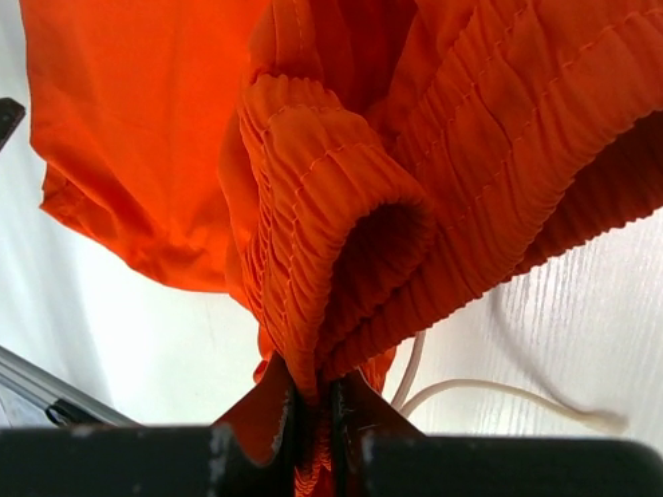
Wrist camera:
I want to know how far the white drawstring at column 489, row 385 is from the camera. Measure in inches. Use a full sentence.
From where the picture was taken, the white drawstring at column 489, row 385 is about 13.6 in away.
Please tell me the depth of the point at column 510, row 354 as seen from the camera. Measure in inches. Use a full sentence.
Seen from the camera, the point at column 510, row 354 lies at a depth of 12.8 in.
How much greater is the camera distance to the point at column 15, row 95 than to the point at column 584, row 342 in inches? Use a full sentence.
Seen from the camera, the point at column 15, row 95 lies further off than the point at column 584, row 342 by about 6.6 in.
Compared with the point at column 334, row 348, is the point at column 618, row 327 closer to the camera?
no
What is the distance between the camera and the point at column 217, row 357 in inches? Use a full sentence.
From where the picture was taken, the point at column 217, row 357 is about 19.1 in away.
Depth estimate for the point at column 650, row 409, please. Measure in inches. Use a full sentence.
Relative to the camera, the point at column 650, row 409 sits at a depth of 11.6 in.
